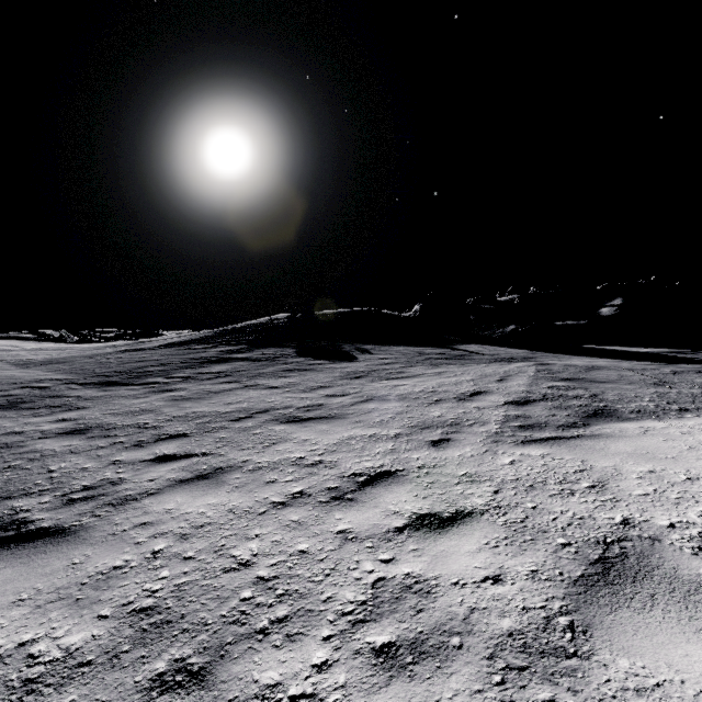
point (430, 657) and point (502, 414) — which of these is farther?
point (502, 414)

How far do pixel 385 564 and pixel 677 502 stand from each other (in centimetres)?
224

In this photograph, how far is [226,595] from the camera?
89.7 inches

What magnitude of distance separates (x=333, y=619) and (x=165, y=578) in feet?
4.38

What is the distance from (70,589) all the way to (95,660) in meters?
0.87

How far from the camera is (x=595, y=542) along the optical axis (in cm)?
232

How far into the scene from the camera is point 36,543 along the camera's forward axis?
3193 millimetres

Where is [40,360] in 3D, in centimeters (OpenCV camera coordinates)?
(-1574, 47, 1777)

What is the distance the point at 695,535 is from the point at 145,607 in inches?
140

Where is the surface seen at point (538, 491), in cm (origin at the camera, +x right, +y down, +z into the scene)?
(165, 124, 310)

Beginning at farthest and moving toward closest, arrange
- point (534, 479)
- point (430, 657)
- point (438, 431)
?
point (438, 431) → point (534, 479) → point (430, 657)

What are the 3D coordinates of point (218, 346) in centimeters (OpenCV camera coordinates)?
(-713, -27, 1894)

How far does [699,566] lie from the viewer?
6.51 feet

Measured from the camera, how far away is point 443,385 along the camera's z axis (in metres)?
8.31

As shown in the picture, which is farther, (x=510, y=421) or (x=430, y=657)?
(x=510, y=421)

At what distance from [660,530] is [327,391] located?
23.8ft

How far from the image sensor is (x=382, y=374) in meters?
10.9

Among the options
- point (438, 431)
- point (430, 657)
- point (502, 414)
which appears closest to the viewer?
point (430, 657)

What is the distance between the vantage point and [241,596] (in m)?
2.25

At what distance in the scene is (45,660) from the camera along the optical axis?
6.33ft

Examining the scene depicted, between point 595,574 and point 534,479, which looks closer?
point 595,574

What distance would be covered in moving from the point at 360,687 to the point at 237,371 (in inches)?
465

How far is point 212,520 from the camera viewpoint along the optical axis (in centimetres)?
328
